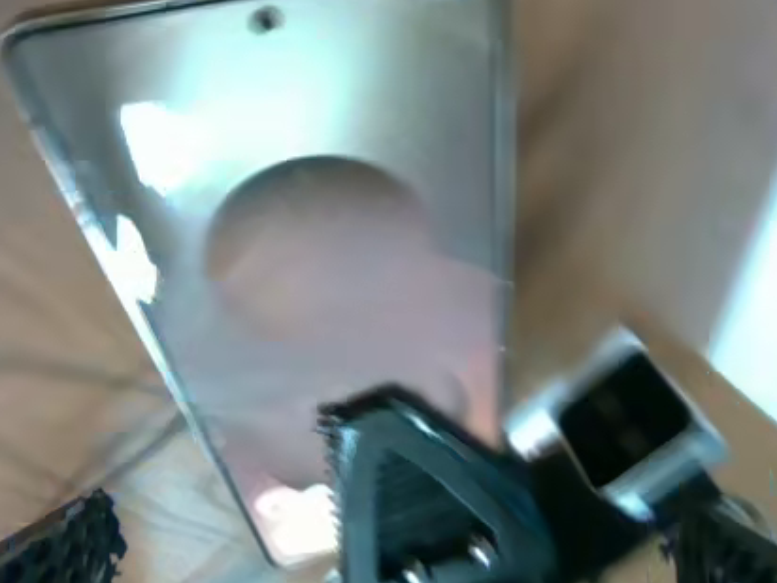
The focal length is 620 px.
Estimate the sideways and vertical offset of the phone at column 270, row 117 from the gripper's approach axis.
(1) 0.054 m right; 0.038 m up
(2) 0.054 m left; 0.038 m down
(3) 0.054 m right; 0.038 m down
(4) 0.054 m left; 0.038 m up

(4) 0.054 m left; 0.038 m up

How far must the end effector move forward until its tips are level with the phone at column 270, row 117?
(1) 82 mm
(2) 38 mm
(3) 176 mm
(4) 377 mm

(3) 176 mm

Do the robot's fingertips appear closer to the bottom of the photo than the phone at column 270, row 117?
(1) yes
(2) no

(1) yes

